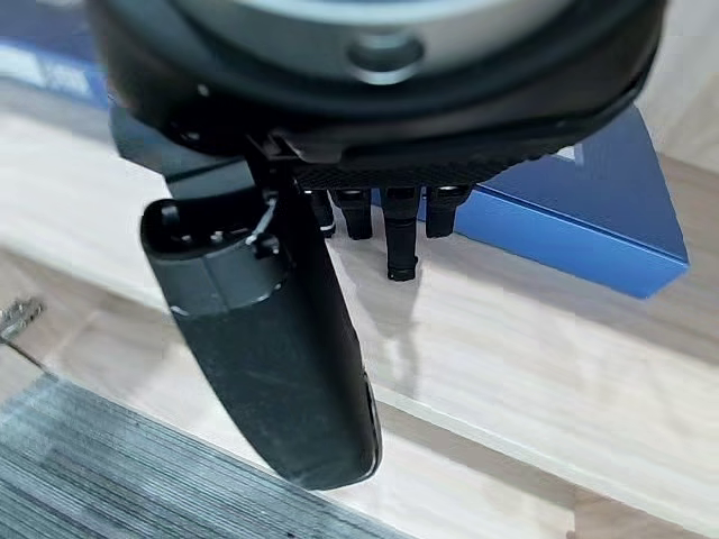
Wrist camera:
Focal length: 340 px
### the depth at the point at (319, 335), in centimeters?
around 7.1 centimeters

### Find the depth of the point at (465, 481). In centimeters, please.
around 46.3 centimeters

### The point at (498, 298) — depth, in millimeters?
around 202 millimeters

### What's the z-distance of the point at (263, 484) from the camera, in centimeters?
around 55.2 centimeters

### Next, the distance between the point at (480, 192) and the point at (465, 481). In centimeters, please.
around 42.4 centimeters

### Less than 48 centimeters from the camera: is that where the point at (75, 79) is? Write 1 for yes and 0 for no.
1

